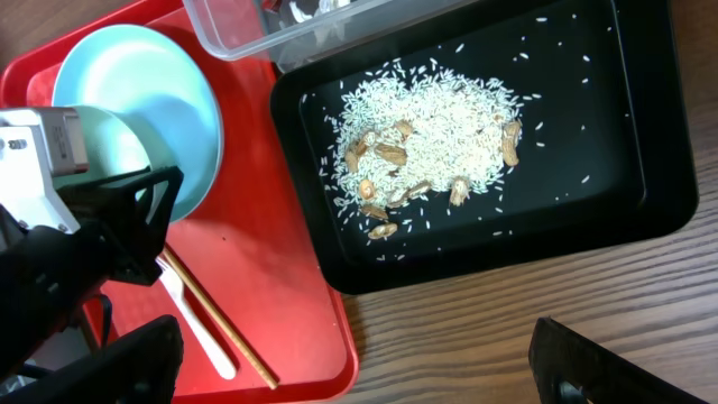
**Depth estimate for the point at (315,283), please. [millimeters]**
351mm

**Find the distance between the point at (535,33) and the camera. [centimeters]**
26.9cm

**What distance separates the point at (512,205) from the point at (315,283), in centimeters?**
19.0cm

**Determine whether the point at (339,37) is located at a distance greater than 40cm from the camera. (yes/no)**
no

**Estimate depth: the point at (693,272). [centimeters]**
28.1cm

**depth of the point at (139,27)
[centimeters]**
31.5cm

